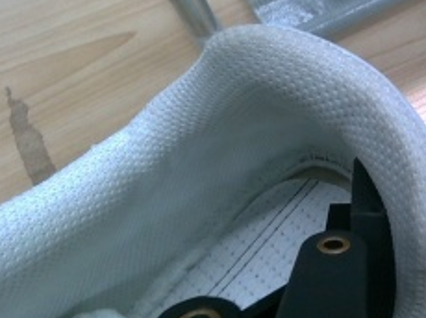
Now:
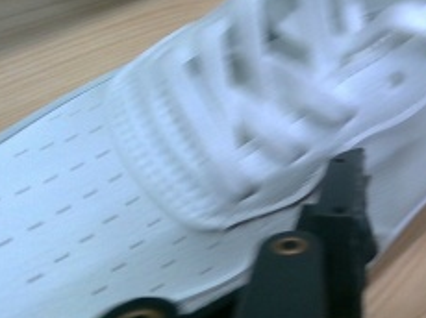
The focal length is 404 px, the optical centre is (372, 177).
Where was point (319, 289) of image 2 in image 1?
on the gripper
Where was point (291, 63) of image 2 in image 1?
out of view
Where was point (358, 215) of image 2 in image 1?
on the gripper
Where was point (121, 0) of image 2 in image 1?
out of view
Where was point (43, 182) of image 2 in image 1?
out of view
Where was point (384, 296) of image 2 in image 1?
out of view
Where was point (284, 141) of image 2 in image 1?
out of view
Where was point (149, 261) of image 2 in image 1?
out of view
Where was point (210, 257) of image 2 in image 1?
out of view
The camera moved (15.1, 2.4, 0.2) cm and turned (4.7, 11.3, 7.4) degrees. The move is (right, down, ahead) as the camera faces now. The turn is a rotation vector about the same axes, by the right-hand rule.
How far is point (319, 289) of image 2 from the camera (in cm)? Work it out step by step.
Match in image 1: it moves with the camera, so can't triangulate
Depth ≈ 6.2 cm
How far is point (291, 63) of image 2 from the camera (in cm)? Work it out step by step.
Match in image 1: out of view, so can't triangulate
Depth ≈ 14.5 cm
